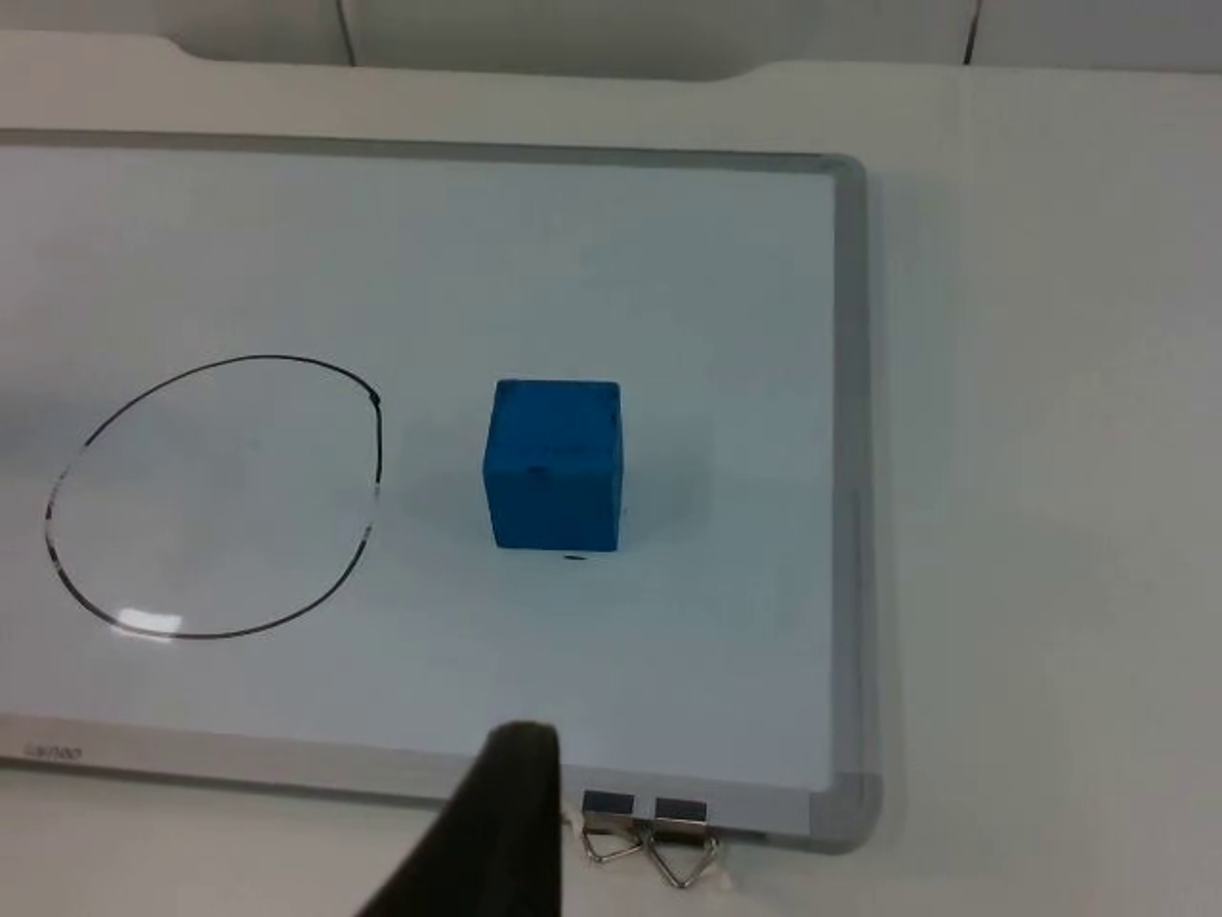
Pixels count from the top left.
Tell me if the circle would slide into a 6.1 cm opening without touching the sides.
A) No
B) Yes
A
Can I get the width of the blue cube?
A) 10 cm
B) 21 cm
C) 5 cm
C
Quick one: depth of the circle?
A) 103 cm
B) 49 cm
B
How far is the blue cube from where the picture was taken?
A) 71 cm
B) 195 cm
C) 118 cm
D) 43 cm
D
